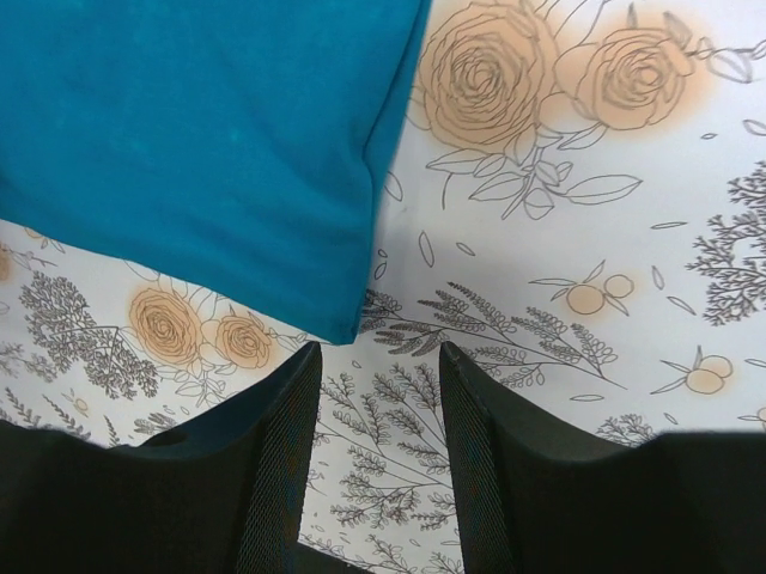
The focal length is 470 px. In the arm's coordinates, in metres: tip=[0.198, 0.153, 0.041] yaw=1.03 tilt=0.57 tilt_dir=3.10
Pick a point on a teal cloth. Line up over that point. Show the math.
Teal cloth: pixel (206, 142)
Where the gripper would land: (404, 314)
Offset right in the picture ≈ -0.074 m
Offset up in the picture ≈ 0.061 m
Picture right, in the arm's axes = (cos(yaw), sin(yaw)) = (cos(1.03), sin(1.03)) = (0.515, 0.857)
Picture up, in the arm's axes = (-sin(yaw), cos(yaw)) = (-0.857, 0.515)
Move = offset right × picture right + offset up × picture up = -0.074 × (0.515, 0.857) + 0.061 × (-0.857, 0.515) = (-0.090, -0.032) m
Target = tip + move = (0.198, 0.153) + (-0.090, -0.032) = (0.108, 0.121) m
Length of the move = √((-0.090)² + (-0.032)²) = 0.096 m
Lined up before moving (within 0.02 m)? 0.096 ≥ 0.02, so no
